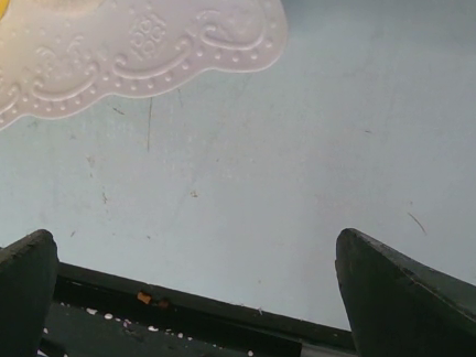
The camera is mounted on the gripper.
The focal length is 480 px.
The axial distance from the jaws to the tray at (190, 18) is 0.123 m.
